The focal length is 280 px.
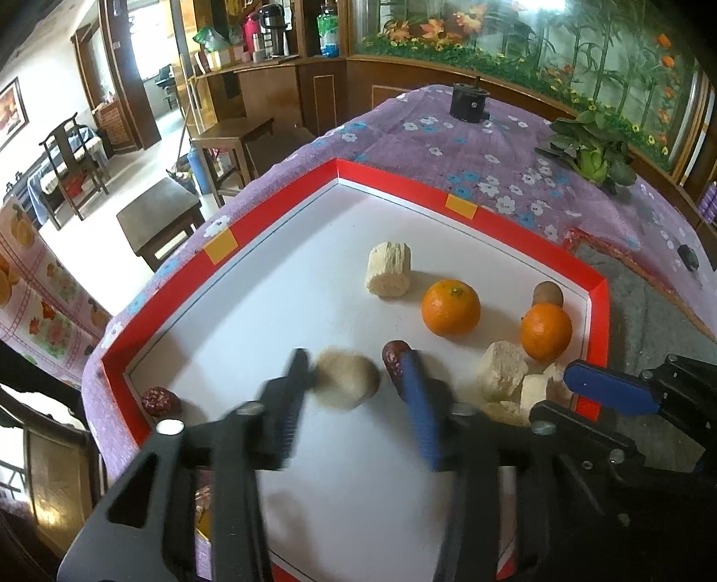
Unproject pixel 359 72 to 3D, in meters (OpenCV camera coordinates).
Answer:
(0.008, -1.057, 1.038)

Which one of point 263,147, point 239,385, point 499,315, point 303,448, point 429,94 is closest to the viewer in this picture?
point 303,448

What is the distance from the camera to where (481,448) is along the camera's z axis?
0.059 metres

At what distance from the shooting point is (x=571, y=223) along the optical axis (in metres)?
0.227

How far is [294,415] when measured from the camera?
8.3cm

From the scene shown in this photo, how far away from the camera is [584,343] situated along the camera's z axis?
144mm

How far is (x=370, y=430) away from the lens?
12.6 cm

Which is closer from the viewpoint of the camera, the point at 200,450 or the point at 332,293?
the point at 200,450

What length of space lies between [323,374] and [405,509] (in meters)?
0.080

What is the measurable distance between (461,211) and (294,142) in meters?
1.173

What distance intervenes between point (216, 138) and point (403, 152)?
1161 millimetres

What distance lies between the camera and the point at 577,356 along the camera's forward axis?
14.1 centimetres

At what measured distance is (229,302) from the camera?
17.3cm

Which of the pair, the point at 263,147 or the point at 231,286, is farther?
the point at 263,147

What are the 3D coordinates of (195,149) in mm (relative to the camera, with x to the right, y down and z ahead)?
(-893, -781, 1189)

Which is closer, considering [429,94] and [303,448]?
[303,448]

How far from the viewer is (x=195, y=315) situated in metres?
0.167

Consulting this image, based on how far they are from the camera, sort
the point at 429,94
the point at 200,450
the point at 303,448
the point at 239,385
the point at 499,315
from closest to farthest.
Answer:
1. the point at 200,450
2. the point at 303,448
3. the point at 239,385
4. the point at 499,315
5. the point at 429,94

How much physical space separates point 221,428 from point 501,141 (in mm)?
465

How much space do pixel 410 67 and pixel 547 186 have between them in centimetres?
108.6

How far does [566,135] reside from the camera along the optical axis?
11.12 inches

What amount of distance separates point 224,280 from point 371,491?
16.5 cm

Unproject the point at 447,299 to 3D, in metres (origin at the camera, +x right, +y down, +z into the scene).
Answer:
(0.046, 0.004, 0.138)
